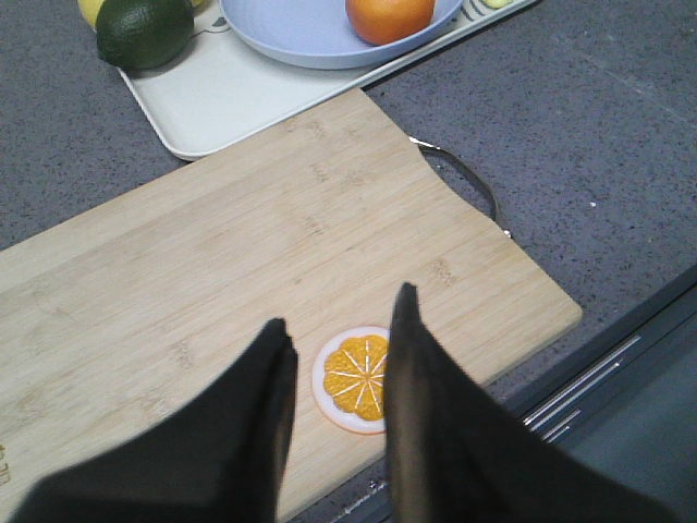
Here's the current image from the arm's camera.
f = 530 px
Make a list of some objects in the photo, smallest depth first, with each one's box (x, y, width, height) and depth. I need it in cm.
orange slice: [313, 326, 76, 108], 28.2 cm
wooden cutting board: [0, 90, 580, 430], 31.9 cm
white tray: [121, 0, 416, 161], 45.4 cm
light blue plate: [220, 0, 242, 70], 49.0 cm

